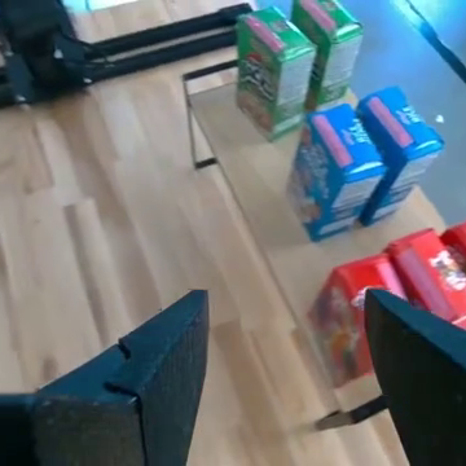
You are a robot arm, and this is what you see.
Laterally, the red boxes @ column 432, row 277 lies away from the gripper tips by 4 inches right.
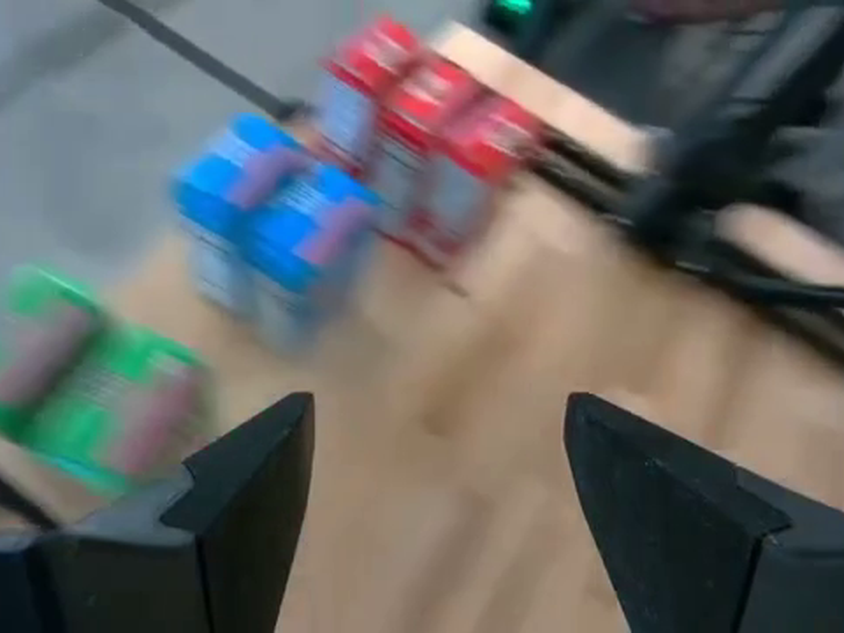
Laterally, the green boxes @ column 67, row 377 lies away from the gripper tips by 7 inches left.
